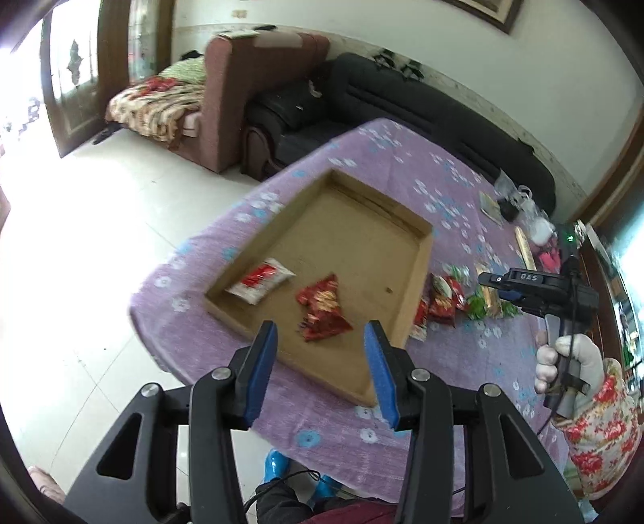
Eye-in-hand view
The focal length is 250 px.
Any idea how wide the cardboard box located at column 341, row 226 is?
8.4 inches

